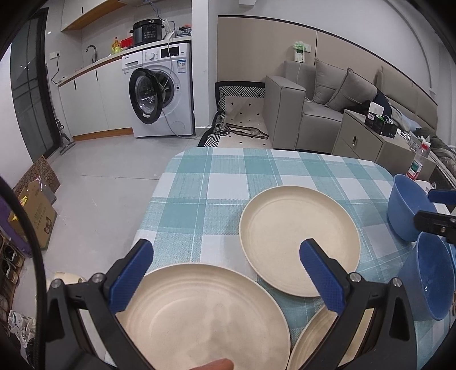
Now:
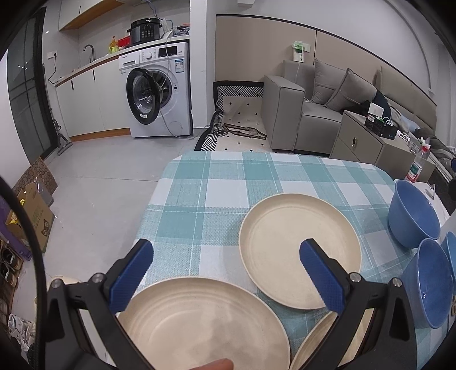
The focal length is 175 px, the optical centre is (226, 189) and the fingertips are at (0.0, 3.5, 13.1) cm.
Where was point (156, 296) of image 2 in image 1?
[157, 283]
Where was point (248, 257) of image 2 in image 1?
[249, 246]
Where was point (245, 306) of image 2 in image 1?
[245, 293]
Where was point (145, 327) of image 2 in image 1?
[145, 315]
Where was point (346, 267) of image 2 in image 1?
[346, 264]
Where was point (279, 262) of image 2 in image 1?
[279, 251]
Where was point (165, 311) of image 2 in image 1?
[165, 298]
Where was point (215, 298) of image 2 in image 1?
[215, 285]
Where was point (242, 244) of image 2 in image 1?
[243, 233]
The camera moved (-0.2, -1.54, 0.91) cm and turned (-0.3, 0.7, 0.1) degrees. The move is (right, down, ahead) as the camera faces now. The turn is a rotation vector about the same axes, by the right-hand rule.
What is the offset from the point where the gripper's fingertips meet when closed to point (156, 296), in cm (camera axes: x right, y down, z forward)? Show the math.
Match in image 1: (157, 283)
Lens distortion: too large to triangulate
Depth ≈ 16.9 cm
Right of the camera ≈ -8.4 cm
Down from the camera ≈ 12.9 cm
Offset = (right, down, depth) - fingertips = (-8.4, 12.9, 16.9) - (0.0, 3.5, 13.1) = (-8.4, 9.4, 3.8) cm
Between the fingers? no
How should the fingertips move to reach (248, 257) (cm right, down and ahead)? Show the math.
Match in image 1: (249, 246)
Lens distortion: too large to triangulate
Depth ≈ 23.1 cm
Right of the camera ≈ 3.1 cm
Down from the camera ≈ 9.6 cm
Offset = (right, down, depth) - fingertips = (3.1, 9.6, 23.1) - (0.0, 3.5, 13.1) = (3.1, 6.1, 10.0) cm
Between the fingers? no
